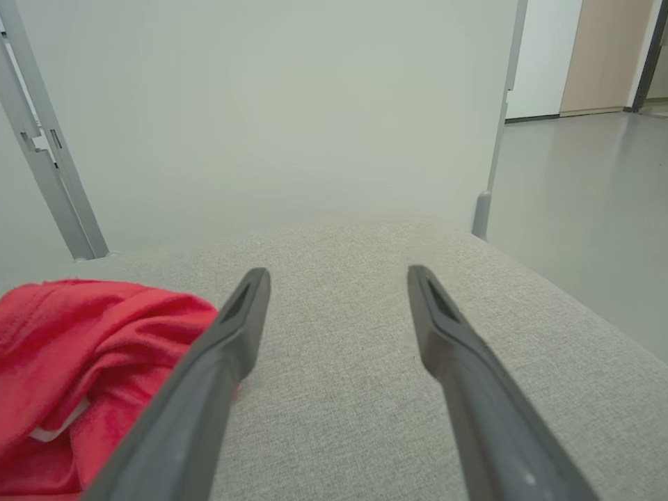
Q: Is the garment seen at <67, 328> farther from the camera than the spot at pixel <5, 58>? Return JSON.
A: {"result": false}
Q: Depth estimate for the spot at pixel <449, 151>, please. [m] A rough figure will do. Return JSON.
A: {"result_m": 0.87}
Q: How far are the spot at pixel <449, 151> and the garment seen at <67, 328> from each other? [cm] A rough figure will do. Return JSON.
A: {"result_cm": 86}
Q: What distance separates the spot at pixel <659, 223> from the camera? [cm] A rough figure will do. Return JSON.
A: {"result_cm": 145}
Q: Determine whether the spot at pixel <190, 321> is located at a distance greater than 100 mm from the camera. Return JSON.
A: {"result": true}
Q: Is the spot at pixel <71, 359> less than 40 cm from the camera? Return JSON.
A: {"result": true}
